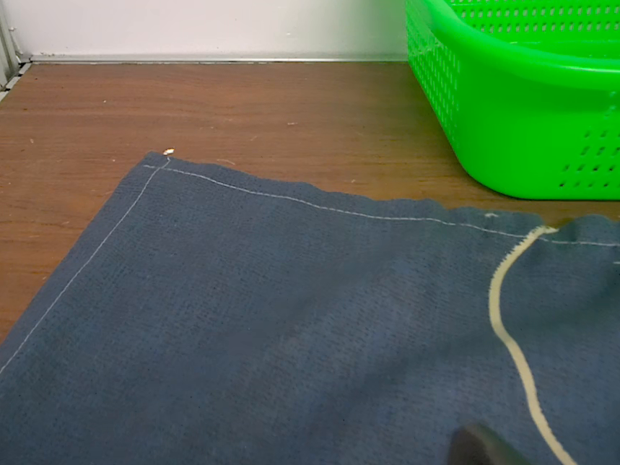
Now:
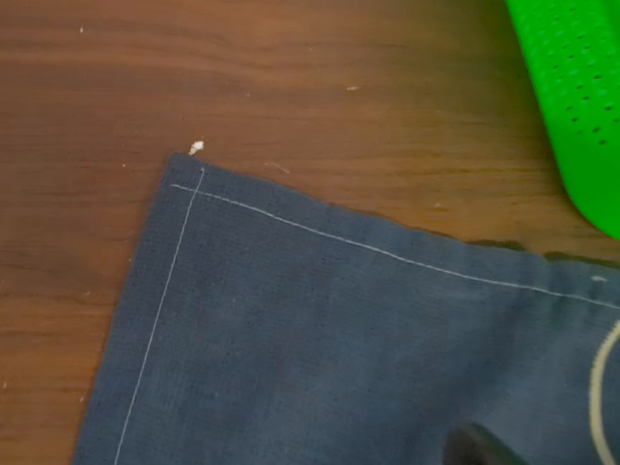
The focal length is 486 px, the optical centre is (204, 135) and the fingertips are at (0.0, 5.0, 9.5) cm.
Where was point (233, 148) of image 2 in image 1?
[196, 152]
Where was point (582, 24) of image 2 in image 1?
[436, 52]
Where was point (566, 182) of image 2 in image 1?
[456, 155]
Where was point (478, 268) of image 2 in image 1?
[382, 211]
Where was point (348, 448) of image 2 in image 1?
[251, 314]
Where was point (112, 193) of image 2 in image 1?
[102, 173]
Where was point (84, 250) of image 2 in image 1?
[72, 200]
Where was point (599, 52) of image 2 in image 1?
[441, 54]
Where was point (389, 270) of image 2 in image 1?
[305, 212]
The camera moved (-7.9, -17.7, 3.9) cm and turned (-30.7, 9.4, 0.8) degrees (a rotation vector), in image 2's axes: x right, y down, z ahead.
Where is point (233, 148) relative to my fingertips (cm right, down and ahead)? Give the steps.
Match in image 1: (196, 152)
Lens distortion: small
Without the rotation = (196, 152) rotated by (30.7, -9.4, -0.8) degrees = (105, -133)
Parallax in y = -133 - 148 = -281 px
Pixels from centre = -133 - 135 = -268 px
Depth = (focal length × move down - pixels from centre × move ahead) / parallax = (486 × (-17.7) - (-268) × 3.9) / (-281) = (-8602.2 - (-1045.2)) / (-281) = -7557 / (-281) = 26.9 cm
Right of the camera = (x - centre x) × depth / focal length = (233 - 204) × 26.9 / 486 = 1.6 cm
Down from the camera = (y - centre y) × depth / focal length = (148 - 135) × 26.9 / 486 = 0.7 cm
Offset = (right, down, depth) - fingertips = (1.6, 0.7, 26.9) - (0.0, 5.0, 9.5) = (1.6, -4.3, 17.4) cm
If I closed now, would that point be between the fingertips? no
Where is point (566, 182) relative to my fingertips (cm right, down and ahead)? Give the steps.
Match in image 1: (456, 155)
Lens distortion: small
Without the rotation = (456, 155) rotated by (30.7, -9.4, -0.8) degrees = (384, -122)
Parallax in y = -122 - 182 = -304 px
Pixels from centre = -122 - 135 = -257 px
Depth = (focal length × move down - pixels from centre × move ahead) / parallax = (486 × (-17.7) - (-257) × 3.9) / (-304) = (-8602.2 - (-1002.3)) / (-304) = -7599.9 / (-304) = 25.0 cm
Right of the camera ≈ 18.6 cm
Down from the camera ≈ 2.2 cm
Offset = (right, down, depth) - fingertips = (18.6, 2.2, 25.0) - (0.0, 5.0, 9.5) = (18.6, -2.8, 15.5) cm
If I closed now, would that point be between the fingertips? no
